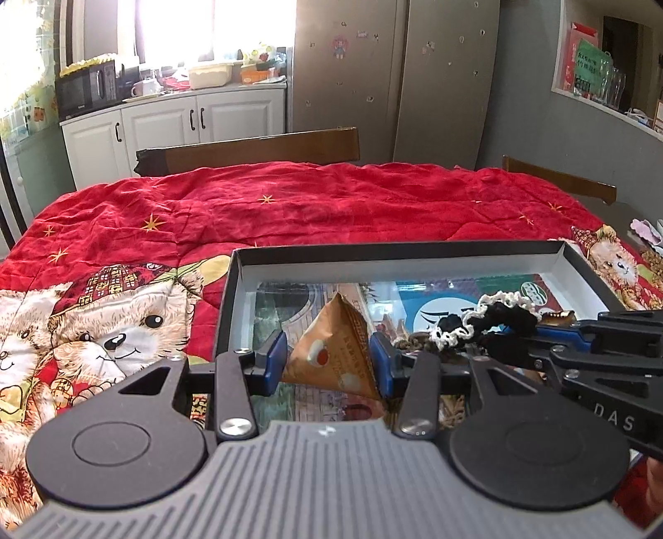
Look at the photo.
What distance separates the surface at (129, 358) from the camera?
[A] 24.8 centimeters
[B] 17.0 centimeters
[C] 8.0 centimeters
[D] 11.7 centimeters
B
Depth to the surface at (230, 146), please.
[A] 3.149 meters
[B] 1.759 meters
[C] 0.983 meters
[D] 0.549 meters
D
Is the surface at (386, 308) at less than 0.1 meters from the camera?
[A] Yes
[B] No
B
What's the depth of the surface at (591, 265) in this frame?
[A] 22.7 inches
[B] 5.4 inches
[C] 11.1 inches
C
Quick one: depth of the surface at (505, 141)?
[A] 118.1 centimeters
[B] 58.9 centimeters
A
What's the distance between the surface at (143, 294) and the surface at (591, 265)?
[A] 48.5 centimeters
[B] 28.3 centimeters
A
